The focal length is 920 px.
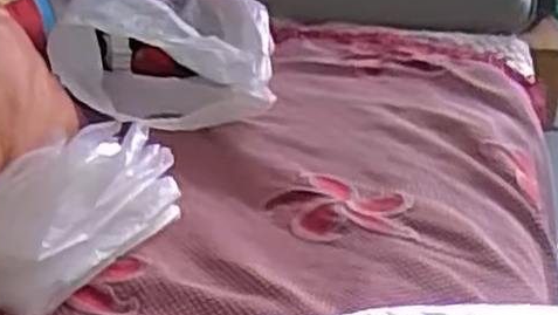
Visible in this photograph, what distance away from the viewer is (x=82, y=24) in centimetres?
109.0

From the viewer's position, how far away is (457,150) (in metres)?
1.062

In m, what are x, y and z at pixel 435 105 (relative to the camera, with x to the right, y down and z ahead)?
(0.189, -0.062, 1.143)

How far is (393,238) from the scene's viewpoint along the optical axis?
2.922ft

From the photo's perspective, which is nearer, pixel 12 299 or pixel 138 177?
pixel 12 299

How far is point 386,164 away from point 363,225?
124 mm

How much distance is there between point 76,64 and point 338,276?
469mm

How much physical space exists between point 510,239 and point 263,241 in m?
0.242

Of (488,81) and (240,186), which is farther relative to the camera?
(488,81)

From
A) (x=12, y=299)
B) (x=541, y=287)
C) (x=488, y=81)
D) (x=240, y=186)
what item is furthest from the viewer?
(x=488, y=81)

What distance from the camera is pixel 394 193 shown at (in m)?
0.956

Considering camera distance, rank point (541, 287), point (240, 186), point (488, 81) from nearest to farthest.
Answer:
1. point (541, 287)
2. point (240, 186)
3. point (488, 81)

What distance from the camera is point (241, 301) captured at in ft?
2.566

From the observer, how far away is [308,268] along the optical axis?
0.843m

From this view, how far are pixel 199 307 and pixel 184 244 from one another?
10.9 centimetres

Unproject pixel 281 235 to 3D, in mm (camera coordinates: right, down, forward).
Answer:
(2, 76, 892)

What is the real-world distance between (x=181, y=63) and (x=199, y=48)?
1.13 inches

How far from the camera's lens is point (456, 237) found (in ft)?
2.995

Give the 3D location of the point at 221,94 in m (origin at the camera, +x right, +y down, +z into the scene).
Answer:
(-0.070, -0.076, 1.109)

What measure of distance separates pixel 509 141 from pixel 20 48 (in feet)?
1.828

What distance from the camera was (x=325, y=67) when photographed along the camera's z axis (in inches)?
47.95

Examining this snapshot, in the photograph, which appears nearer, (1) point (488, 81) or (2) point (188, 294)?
(2) point (188, 294)

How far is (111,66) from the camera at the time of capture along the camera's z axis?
1.145 meters
